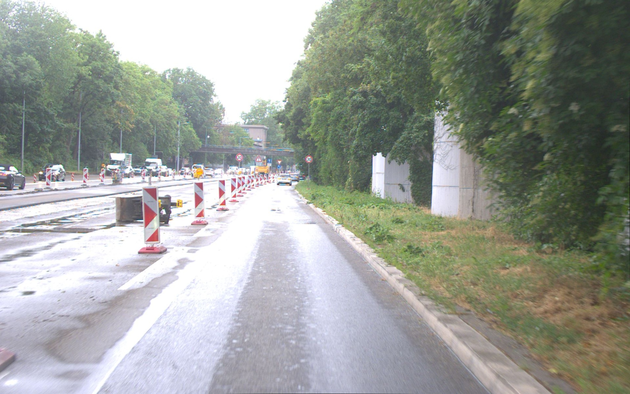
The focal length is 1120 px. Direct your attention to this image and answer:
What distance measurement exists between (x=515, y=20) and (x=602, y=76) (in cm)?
227

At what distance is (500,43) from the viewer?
1079cm

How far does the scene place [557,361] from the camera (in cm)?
839

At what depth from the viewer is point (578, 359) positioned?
8.52 meters

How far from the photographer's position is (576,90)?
835 cm

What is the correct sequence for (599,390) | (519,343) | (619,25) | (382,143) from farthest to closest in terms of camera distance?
(382,143), (519,343), (619,25), (599,390)

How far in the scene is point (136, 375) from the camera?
27.8ft

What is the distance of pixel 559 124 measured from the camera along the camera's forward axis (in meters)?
8.56

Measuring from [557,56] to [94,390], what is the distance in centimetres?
418

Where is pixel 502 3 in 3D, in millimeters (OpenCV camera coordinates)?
(1492, -1477, 8838)

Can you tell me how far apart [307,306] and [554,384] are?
564cm

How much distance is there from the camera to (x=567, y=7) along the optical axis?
7.74 metres

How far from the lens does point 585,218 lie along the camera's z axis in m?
14.2

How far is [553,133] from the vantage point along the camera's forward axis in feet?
28.1

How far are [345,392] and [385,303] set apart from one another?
208 inches

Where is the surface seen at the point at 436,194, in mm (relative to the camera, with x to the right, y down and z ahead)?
(5084, 74, 46211)

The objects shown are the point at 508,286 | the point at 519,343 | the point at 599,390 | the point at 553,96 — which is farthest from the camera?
the point at 508,286

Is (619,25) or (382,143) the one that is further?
(382,143)

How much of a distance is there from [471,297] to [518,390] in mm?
4887

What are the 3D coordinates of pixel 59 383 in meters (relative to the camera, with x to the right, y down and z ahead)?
(-1.82, 1.35, 8.07)

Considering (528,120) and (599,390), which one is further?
(528,120)

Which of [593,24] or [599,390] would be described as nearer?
[599,390]

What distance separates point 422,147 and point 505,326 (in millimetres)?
34723
